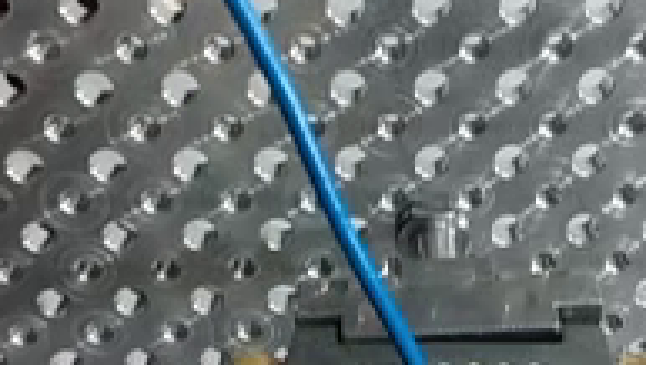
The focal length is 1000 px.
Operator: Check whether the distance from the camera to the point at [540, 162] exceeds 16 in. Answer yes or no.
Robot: no
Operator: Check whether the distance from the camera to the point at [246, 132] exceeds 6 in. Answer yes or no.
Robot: yes
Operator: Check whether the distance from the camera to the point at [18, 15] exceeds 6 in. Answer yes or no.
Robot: yes
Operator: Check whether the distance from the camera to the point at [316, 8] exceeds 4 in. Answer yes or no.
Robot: yes
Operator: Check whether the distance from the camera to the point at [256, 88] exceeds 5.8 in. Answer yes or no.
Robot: yes
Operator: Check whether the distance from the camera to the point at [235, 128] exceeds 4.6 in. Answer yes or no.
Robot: yes
